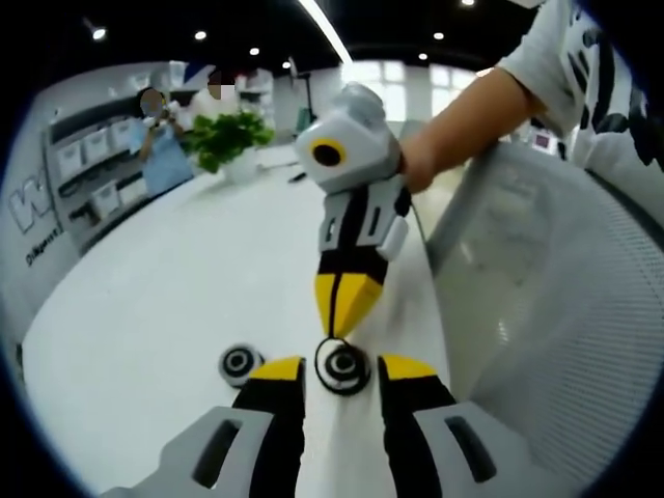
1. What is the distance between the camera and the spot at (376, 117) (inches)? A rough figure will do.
I'd estimate 6 inches.
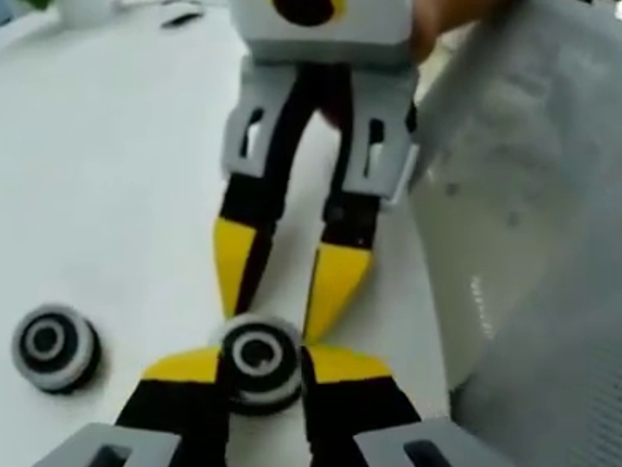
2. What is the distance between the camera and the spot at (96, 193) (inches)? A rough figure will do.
I'd estimate 8 inches.
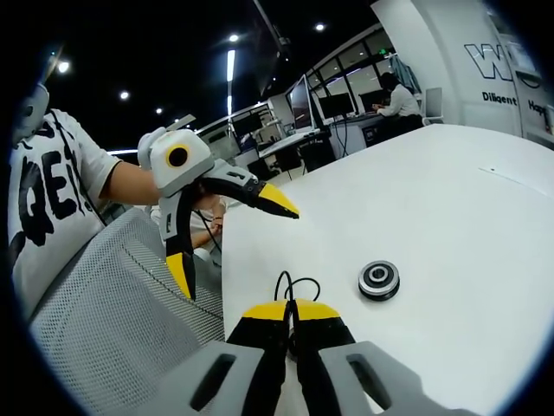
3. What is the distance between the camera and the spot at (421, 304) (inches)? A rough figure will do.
I'd estimate 5 inches.
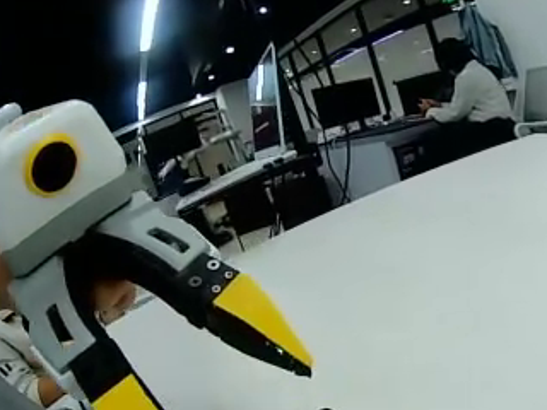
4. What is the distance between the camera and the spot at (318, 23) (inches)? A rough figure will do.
I'd estimate 173 inches.
